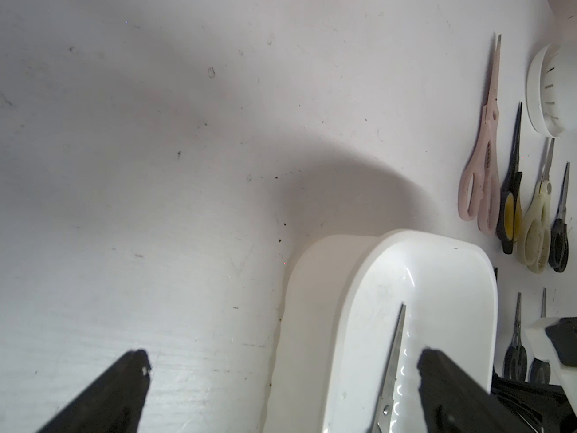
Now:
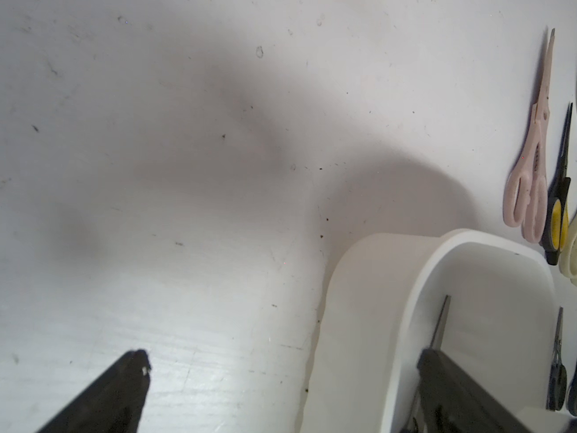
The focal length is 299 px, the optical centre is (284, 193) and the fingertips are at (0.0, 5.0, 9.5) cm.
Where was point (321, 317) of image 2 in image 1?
[282, 316]
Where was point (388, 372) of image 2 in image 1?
[329, 365]
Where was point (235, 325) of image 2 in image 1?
[198, 328]
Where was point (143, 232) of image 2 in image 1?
[103, 247]
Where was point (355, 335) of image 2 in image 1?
[306, 331]
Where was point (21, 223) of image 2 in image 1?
out of view
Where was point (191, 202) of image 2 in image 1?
[150, 217]
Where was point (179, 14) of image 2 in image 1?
[130, 42]
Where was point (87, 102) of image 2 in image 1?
[42, 129]
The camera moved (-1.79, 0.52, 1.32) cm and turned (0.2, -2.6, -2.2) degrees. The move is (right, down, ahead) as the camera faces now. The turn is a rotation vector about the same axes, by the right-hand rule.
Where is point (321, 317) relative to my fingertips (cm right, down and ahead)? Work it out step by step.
In image 1: (282, 316)
Lens distortion: small
With the camera's turn undone = (282, 316) rotated by (-0.2, 2.6, 2.2) degrees = (291, 317)
Disparity in x = 291 − 321 = -30 px
Pixels from centre = 291 − 284 = 7 px
Depth = (focal length × move right − pixels from centre × move ahead) ÷ disparity = (299 × (-1.79) − 7 × 1.32) ÷ (-30) = (-535.21 − 9.24) ÷ (-30) = -544.45 ÷ (-30) = 18.1 cm
Right of the camera ≈ 2.3 cm
Down from the camera ≈ 7.0 cm
Offset = (right, down, depth) − fingertips = (2.3, 7.0, 18.1) − (0.0, 5.0, 9.5) = (2.3, 2.0, 8.6) cm
Between the fingers? no
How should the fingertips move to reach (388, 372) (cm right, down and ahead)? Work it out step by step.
In image 1: (329, 365)
Lens distortion: small
With the camera's turn undone = (329, 365) rotated by (-0.2, 2.6, 2.2) degrees = (336, 370)
Disparity in x = 336 − 388 = -52 px
Pixels from centre = 336 − 284 = 52 px
Depth = (focal length × move right − pixels from centre × move ahead) ÷ disparity = (299 × (-1.79) − 52 × 1.32) ÷ (-52) = (-535.21 − 68.64) ÷ (-52) = -603.85 ÷ (-52) = 11.6 cm
Right of the camera ≈ 4.0 cm
Down from the camera ≈ 6.5 cm
Offset = (right, down, depth) − fingertips = (4.0, 6.5, 11.6) − (0.0, 5.0, 9.5) = (4.0, 1.5, 2.1) cm
Between the fingers? no
